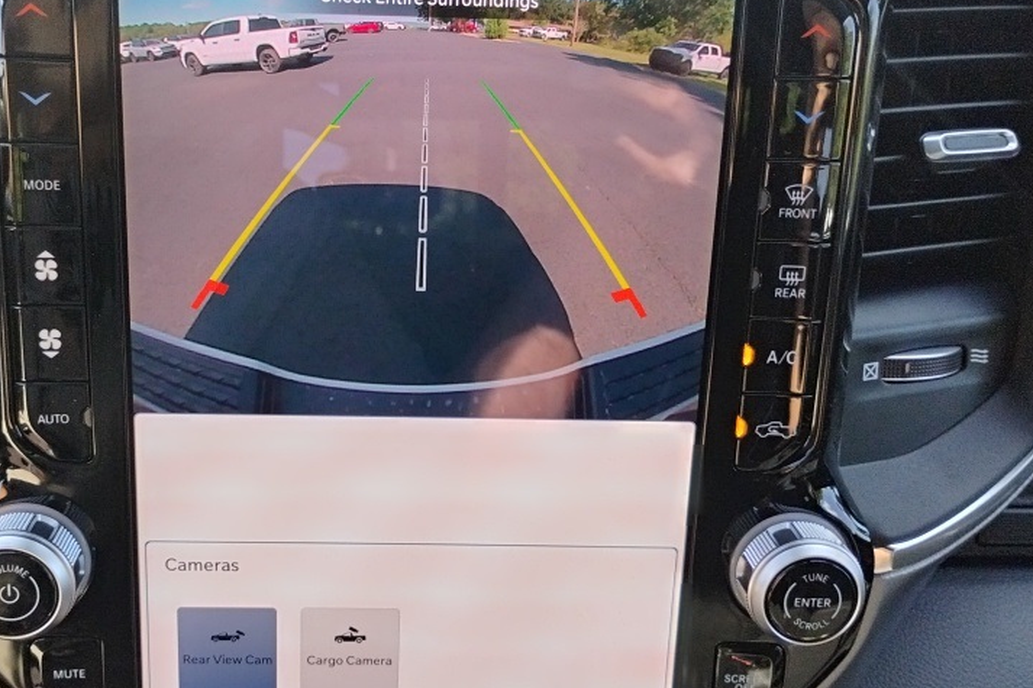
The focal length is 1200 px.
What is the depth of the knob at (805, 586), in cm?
34.8
